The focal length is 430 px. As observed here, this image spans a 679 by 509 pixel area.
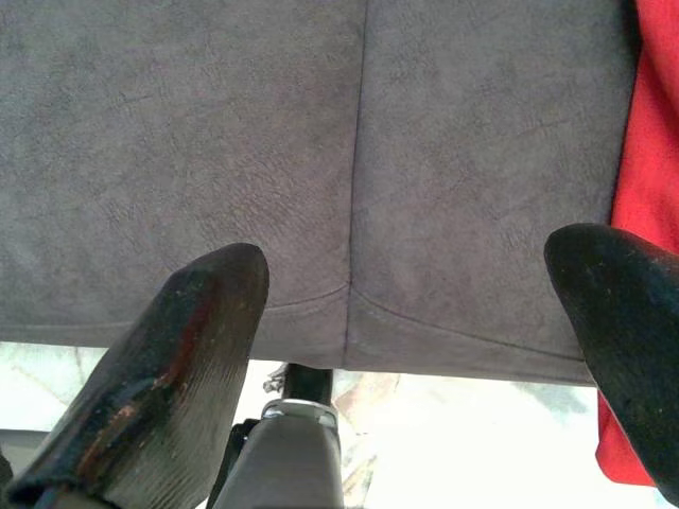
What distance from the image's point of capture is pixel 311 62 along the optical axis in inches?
9.72

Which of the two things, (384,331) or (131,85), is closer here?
(131,85)

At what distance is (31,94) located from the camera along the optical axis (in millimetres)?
231

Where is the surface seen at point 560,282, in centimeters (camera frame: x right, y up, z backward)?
(4.9, -0.9, -9.5)

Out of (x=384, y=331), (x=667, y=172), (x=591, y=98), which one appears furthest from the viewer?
(x=384, y=331)

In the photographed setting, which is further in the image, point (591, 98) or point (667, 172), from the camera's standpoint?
point (591, 98)

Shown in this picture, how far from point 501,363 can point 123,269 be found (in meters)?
0.242

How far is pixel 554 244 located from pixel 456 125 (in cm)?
15.8

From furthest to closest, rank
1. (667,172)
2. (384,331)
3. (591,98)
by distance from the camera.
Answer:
1. (384,331)
2. (591,98)
3. (667,172)

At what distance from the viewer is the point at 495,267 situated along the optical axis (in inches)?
9.82

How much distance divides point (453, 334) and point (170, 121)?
0.214 metres

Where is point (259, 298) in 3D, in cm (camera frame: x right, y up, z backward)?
(-1.7, -1.2, -9.1)

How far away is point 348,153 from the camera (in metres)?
0.252

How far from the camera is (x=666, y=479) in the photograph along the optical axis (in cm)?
6.5

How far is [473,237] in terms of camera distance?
0.246 m

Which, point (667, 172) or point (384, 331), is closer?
point (667, 172)

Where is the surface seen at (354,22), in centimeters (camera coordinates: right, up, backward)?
(0.9, 13.0, -25.1)

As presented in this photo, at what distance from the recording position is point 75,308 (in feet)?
0.877

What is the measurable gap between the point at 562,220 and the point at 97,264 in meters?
0.269

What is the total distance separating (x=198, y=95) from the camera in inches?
9.31

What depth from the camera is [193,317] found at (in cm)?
6.4

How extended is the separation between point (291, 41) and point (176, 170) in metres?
0.098

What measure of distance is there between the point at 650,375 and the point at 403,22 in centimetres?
23.5
